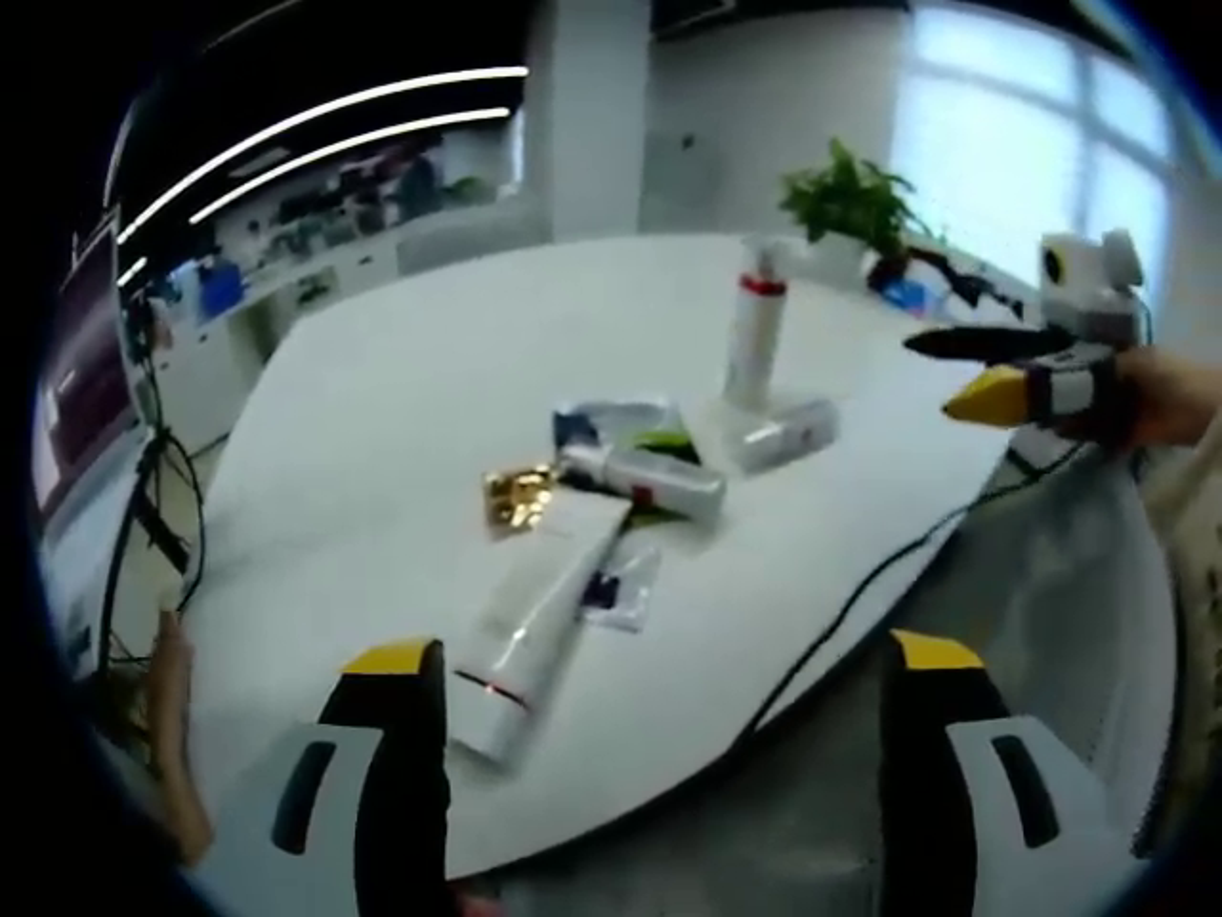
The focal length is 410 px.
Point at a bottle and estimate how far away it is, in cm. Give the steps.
Pixel: (663, 482)
Edge pixels: (634, 504), (648, 452)
Span in pixels = sqrt((648 - 634)^2 + (504 - 452)^2) = 54 px
Real span: about 3.8 cm
Distance from the camera = focal length * real span / span in pixels = 410 * 3.8 / 54 = 28.9 cm
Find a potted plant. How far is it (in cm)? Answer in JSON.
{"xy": [850, 209], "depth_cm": 70.4}
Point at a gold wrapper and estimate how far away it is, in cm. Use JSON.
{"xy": [516, 495], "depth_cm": 29.8}
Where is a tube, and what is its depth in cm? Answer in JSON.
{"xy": [506, 658], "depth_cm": 17.9}
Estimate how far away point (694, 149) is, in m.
2.422
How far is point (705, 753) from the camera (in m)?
0.170
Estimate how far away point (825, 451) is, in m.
0.356
